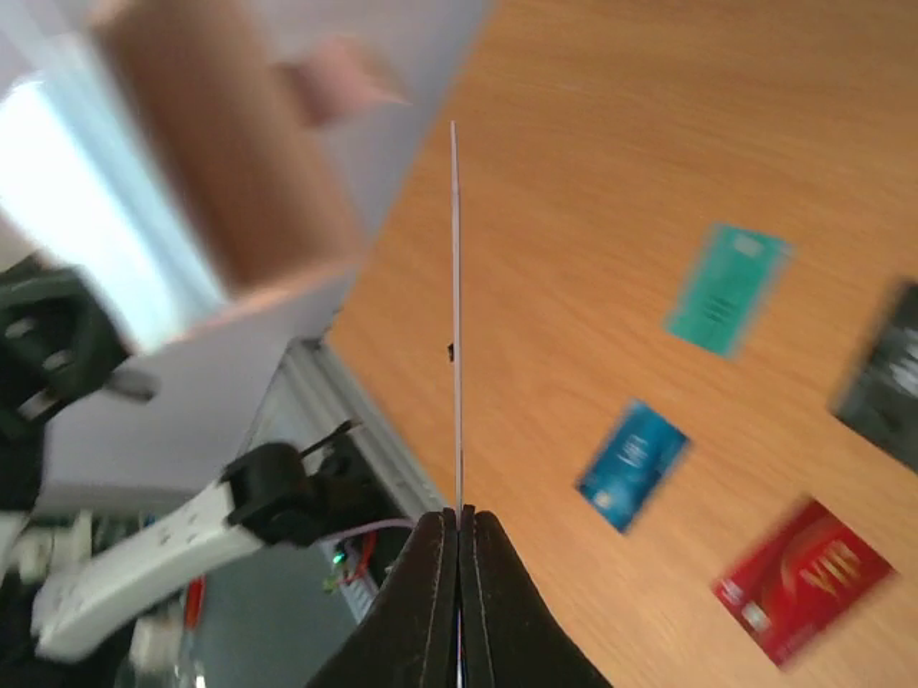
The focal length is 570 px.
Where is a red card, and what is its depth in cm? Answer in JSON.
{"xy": [814, 566], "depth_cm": 31.1}
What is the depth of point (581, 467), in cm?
43.5
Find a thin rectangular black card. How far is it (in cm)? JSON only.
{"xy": [878, 407], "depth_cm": 30.7}
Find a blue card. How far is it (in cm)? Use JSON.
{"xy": [646, 445], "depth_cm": 40.1}
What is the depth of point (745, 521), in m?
0.342
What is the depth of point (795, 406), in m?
0.337
